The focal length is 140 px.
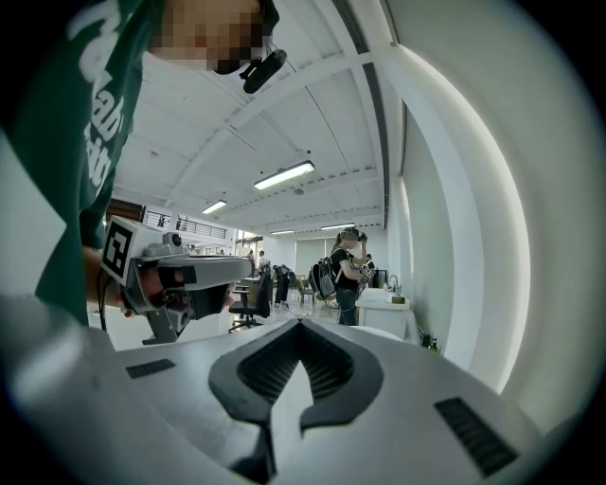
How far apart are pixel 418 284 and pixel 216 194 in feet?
13.57

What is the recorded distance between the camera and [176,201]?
304.9cm

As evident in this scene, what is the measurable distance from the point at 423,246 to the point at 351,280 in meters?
0.79

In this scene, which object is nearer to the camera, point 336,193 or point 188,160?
point 188,160

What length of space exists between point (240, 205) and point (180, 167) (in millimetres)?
1834

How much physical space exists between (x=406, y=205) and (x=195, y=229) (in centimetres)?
540.1

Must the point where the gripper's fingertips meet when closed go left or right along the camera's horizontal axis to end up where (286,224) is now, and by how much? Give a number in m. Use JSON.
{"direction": "left", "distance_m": 0.515}

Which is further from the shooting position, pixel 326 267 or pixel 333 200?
pixel 333 200

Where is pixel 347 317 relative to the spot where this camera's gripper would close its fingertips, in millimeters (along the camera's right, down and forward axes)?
(453, 672, 1198)

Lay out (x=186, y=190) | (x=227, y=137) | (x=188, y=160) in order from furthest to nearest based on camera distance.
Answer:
(x=186, y=190)
(x=188, y=160)
(x=227, y=137)

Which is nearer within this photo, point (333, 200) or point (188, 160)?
point (188, 160)

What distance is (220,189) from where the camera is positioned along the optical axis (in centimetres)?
286.4

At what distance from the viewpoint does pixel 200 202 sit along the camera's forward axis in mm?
3320

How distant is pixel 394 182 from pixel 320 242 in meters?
2.89

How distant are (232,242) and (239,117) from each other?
3974 millimetres

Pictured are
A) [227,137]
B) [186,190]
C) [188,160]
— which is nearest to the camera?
[227,137]

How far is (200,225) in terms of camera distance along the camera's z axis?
4.03 metres

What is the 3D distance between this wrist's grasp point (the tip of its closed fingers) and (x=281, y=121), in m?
2.02

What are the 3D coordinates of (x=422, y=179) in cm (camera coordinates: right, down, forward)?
(104.3, -57.6, 96.5)

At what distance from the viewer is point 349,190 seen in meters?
2.84

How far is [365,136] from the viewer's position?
5.000ft

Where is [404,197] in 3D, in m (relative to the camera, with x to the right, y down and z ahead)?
(1.405, -0.664, 1.679)

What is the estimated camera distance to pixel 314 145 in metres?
1.77

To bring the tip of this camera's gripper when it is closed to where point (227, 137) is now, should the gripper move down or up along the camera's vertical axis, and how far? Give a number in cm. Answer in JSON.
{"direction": "up", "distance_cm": 141.7}

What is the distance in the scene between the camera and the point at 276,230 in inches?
169.87

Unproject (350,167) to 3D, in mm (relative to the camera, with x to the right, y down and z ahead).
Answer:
(801, -1321, 2166)

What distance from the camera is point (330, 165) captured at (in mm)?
2158
